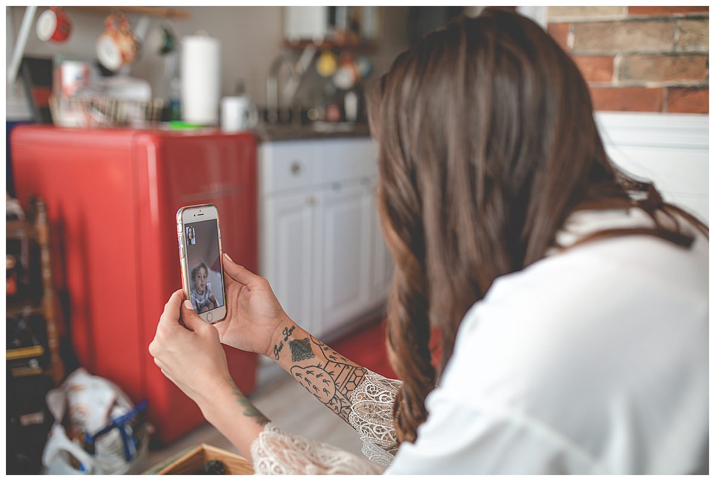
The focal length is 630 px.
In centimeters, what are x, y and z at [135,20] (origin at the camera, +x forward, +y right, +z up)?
(211, -74, 73)

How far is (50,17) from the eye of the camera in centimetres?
170

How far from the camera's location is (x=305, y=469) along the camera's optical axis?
2.23 feet

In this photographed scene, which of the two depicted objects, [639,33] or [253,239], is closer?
[639,33]

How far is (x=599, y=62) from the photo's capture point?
1.48 metres

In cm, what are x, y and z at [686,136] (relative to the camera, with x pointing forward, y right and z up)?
(140, 73, 23)

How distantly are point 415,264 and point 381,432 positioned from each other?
0.33 m

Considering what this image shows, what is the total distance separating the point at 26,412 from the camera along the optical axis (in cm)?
151

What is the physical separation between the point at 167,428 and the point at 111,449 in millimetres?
177

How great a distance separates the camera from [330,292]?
7.49ft

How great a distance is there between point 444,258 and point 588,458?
0.69 ft

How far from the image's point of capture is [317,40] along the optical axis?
2793 millimetres

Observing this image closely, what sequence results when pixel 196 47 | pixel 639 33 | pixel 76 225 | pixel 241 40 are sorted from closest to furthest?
pixel 639 33, pixel 76 225, pixel 196 47, pixel 241 40

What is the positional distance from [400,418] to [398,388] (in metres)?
0.10

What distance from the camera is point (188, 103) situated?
2.09 metres

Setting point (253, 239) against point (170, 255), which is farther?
point (253, 239)

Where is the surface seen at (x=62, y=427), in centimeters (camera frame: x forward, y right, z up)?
(159, -74, -47)

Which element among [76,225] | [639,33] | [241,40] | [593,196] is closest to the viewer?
[593,196]

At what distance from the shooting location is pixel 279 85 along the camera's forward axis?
2.83m

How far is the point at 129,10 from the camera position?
2.00 metres

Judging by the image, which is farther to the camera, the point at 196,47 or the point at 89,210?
the point at 196,47

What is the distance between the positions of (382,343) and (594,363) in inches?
75.8

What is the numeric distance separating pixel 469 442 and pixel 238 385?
142cm
